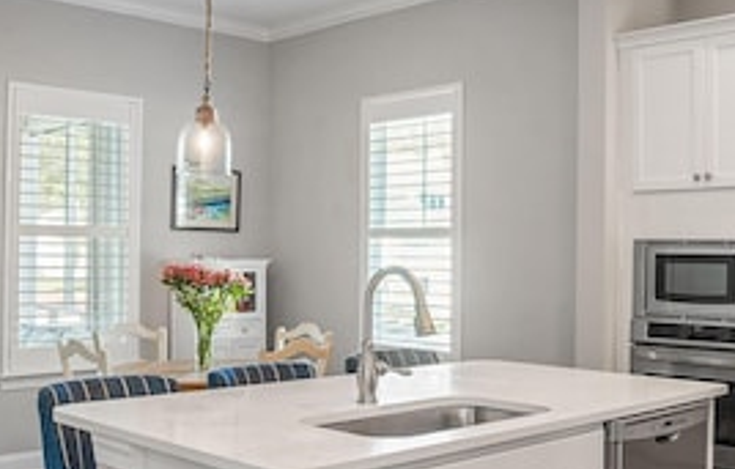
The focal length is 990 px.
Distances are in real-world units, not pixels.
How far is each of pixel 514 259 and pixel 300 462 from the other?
361cm

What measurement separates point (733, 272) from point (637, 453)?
174 centimetres

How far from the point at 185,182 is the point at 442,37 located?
1.99 meters

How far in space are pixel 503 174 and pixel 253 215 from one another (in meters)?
2.20

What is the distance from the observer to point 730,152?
4.42 meters

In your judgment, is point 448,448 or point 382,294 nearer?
point 448,448

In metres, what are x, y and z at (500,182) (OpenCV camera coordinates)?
(0.76, -0.29, 5.57)

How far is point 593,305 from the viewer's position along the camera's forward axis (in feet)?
15.6

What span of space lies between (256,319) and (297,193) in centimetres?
92

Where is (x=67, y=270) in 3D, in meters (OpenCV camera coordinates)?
(-1.83, 0.23, 6.15)

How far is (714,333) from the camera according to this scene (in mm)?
4412

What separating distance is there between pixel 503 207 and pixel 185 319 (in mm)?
2297

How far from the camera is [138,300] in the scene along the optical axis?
6403 mm

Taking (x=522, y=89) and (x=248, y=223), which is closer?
(x=522, y=89)

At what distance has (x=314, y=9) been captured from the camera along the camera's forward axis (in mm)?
6631

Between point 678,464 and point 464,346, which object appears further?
point 464,346

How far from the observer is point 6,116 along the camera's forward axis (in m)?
5.96

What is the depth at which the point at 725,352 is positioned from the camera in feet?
14.3

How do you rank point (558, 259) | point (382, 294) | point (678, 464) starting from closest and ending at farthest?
1. point (678, 464)
2. point (558, 259)
3. point (382, 294)

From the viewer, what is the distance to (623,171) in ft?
15.7

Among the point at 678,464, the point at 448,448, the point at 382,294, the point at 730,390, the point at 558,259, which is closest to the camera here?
the point at 448,448

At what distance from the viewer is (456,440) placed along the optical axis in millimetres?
2317

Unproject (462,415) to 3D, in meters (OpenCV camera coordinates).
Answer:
(0.30, 0.57, 3.06)
